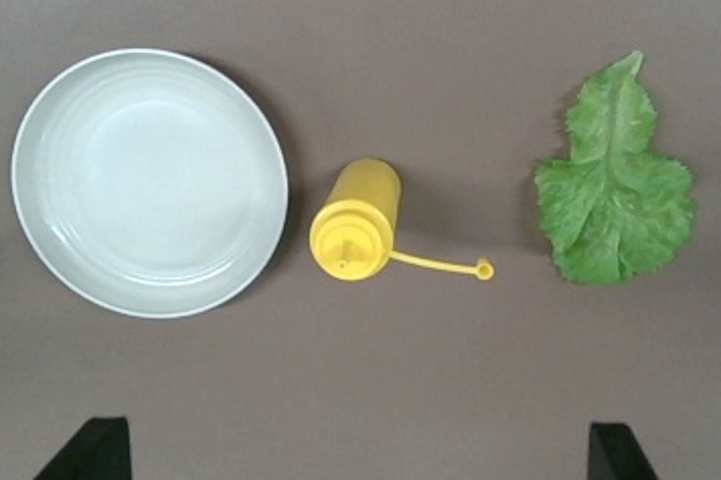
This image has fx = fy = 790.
Among the yellow squeeze bottle at (353, 233) and the lettuce leaf at (618, 209), the end effector's fingertips are closer to the yellow squeeze bottle.
